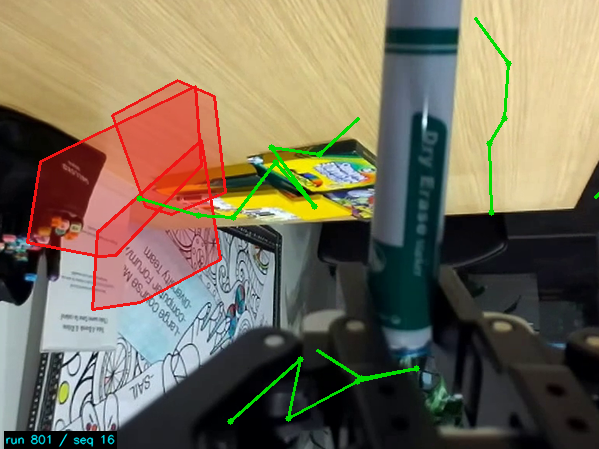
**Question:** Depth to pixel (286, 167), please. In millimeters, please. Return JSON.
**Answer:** {"value_mm": 792}

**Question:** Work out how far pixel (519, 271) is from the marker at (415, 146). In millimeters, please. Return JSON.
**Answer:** {"value_mm": 4925}

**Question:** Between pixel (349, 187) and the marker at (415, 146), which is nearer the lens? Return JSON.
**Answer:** {"value": "marker at (415, 146)"}

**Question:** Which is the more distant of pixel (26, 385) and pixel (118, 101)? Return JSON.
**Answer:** {"value": "pixel (26, 385)"}

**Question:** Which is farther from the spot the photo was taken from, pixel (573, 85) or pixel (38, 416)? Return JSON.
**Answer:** {"value": "pixel (38, 416)"}

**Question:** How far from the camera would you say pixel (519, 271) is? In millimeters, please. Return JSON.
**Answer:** {"value_mm": 4702}

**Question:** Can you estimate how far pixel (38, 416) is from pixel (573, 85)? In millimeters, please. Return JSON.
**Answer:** {"value_mm": 1010}

